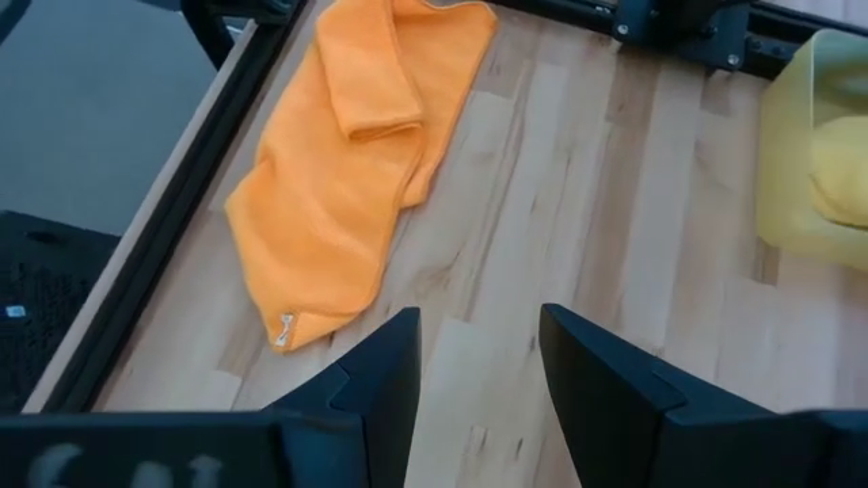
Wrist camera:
For horizontal centring in the image, the small white tag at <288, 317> has to move to the right.
Relative to the yellow towel at <360, 126>, the gripper is on the right.
The vertical direction in the picture that takes the small white tag to the yellow towel at <360, 126> is up.
